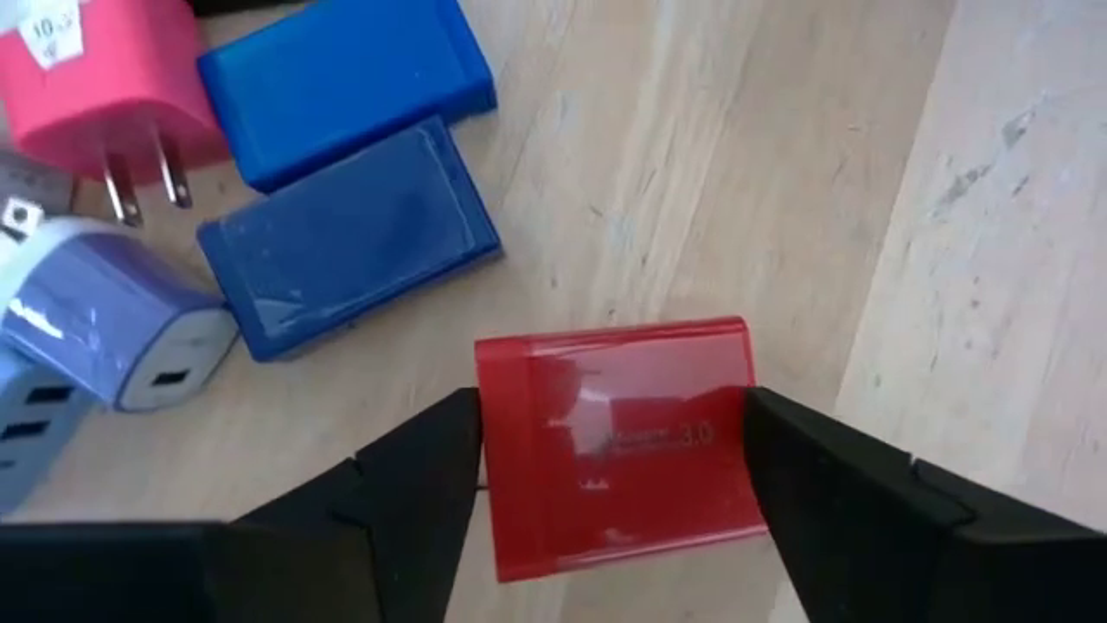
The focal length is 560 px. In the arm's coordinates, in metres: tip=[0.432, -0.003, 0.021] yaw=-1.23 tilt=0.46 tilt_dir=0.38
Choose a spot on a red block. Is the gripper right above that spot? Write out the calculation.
Red block: at (614, 440)
Spot straight below the gripper: (610, 409)
Error right in the image ≈ 0.000 m
Error up in the image ≈ -0.005 m
Image right, in the arm's axes = (cos(yaw), sin(yaw)) = (cos(-1.23), sin(-1.23)) = (0.334, -0.942)
Image up, in the arm's axes = (-sin(yaw), cos(yaw)) = (0.942, 0.334)
Move = error right · image right + error up · image up = 0.000 · (0.334, -0.942) + (-0.005) · (0.942, 0.334) = (-0.005, -0.002) m
Goal = tip + move = (0.432, -0.003) + (-0.005, -0.002) = (0.427, -0.005) m
Distance to move = √((-0.005)² + (-0.002)²) = 0.005 m
Lined up (within 0.02 m)? 0.005 < 0.02, so yes
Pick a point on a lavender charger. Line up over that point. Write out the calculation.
Lavender charger: at (104, 321)
Spot straight below the gripper: (610, 409)
Error right in the image ≈ -0.091 m
Error up in the image ≈ 0.016 m
Image right, in the arm's axes = (cos(yaw), sin(yaw)) = (cos(-1.23), sin(-1.23)) = (0.334, -0.942)
Image up, in the arm's axes = (-sin(yaw), cos(yaw)) = (0.942, 0.334)
Move = error right · image right + error up · image up = -0.091 · (0.334, -0.942) + 0.016 · (0.942, 0.334) = (-0.015, 0.091) m
Goal = tip + move = (0.432, -0.003) + (-0.015, 0.091) = (0.417, 0.088) m
Distance to move = √((-0.015)² + 0.091²) = 0.092 m
Lined up before moving (within 0.02 m)? 0.092 ≥ 0.02, so no
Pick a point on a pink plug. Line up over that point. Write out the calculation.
Pink plug: at (95, 78)
Spot straight below the gripper: (610, 409)
Error right in the image ≈ -0.092 m
Error up in the image ≈ 0.059 m
Image right, in the arm's axes = (cos(yaw), sin(yaw)) = (cos(-1.23), sin(-1.23)) = (0.334, -0.942)
Image up, in the arm's axes = (-sin(yaw), cos(yaw)) = (0.942, 0.334)
Move = error right · image right + error up · image up = -0.092 · (0.334, -0.942) + 0.059 · (0.942, 0.334) = (0.025, 0.106) m
Goal = tip + move = (0.432, -0.003) + (0.025, 0.106) = (0.457, 0.103) m
Distance to move = √(0.025² + 0.106²) = 0.109 m
Lined up before moving (within 0.02 m)? 0.109 ≥ 0.02, so no
